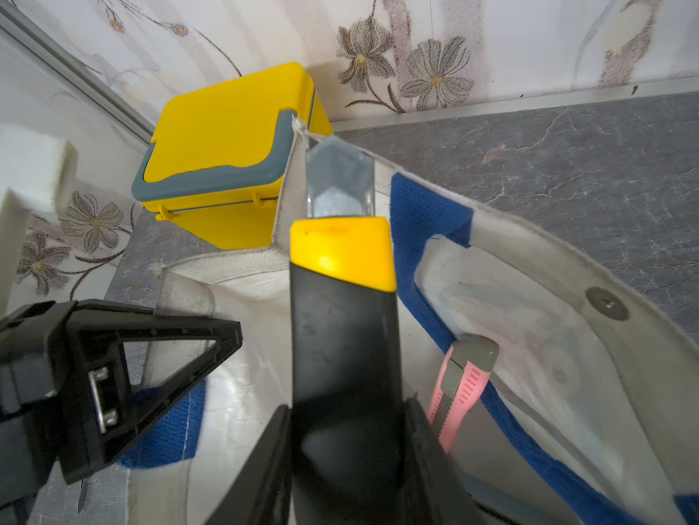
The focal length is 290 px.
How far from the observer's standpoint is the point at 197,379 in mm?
159

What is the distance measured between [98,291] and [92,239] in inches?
3.79

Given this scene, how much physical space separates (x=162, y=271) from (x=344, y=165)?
12.0cm

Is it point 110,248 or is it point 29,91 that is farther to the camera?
point 110,248

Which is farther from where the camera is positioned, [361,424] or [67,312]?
[67,312]

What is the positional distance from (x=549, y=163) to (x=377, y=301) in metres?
0.375

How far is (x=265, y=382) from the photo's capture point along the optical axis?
19.0 centimetres

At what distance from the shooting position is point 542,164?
1.169 feet

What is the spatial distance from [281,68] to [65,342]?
316mm

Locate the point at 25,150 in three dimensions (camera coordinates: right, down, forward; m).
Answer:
(-0.130, -0.042, 0.113)

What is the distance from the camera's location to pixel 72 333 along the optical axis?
4.57 inches

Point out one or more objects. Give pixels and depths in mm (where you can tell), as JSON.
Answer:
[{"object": "pink knife", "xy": [461, 386]}, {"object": "yellow-and-black art knife", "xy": [344, 317], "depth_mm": 83}]

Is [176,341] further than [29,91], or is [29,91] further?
[29,91]

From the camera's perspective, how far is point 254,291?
0.183 m

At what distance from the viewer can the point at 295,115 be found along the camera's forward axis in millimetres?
300

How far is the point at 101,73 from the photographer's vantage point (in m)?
0.516

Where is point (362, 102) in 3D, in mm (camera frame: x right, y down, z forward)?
(21, -243, 475)

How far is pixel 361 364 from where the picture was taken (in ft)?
0.266
